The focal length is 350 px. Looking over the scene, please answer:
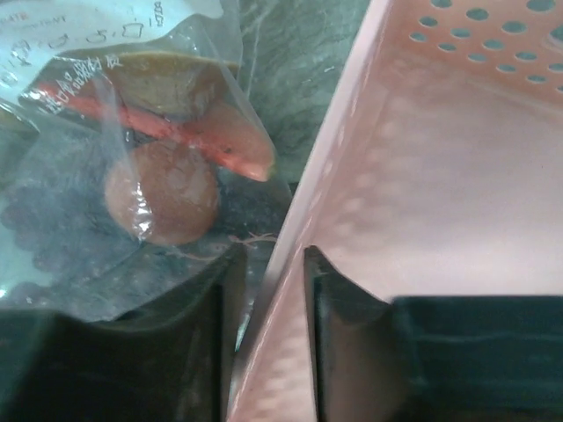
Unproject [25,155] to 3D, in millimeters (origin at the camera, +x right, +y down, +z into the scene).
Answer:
(-177, -36, 230)

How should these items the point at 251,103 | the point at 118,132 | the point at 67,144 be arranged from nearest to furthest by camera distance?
the point at 118,132
the point at 67,144
the point at 251,103

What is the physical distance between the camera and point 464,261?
205mm

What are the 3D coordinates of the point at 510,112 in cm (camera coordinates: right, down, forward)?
(12.6, -5.4, 19.4)

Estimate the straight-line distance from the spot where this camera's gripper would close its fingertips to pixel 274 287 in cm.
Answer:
2.9

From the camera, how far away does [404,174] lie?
206 millimetres

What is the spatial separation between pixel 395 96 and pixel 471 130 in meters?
0.048

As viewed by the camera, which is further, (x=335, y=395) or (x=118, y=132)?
(x=118, y=132)

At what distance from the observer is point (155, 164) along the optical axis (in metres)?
0.186

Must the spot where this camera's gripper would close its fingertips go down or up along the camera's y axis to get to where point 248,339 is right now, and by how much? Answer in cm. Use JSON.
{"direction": "down", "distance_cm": 3.1}

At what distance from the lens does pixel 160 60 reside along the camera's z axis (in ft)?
0.567

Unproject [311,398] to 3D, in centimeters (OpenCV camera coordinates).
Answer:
(1.6, 12.5, 22.6)

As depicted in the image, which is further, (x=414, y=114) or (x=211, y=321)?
(x=414, y=114)

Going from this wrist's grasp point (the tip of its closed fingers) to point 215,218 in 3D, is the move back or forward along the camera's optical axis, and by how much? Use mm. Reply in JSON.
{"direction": "forward", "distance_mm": 53}

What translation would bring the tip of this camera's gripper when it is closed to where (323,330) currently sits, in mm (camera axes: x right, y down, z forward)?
(11, 12, -68)

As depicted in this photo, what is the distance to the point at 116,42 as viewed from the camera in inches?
6.56

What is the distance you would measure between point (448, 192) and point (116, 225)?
195 mm

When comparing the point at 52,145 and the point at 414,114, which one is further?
the point at 52,145

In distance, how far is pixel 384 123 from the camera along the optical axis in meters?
0.202

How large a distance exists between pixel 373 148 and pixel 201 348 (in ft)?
0.535

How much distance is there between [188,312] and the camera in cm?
7.4

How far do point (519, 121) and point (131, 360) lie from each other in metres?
0.224

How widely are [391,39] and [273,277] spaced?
14.7 cm

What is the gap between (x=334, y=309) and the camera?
0.077 meters

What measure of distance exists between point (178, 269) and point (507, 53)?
0.214 m

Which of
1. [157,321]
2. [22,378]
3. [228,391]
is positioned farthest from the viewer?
[228,391]

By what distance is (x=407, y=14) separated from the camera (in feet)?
0.542
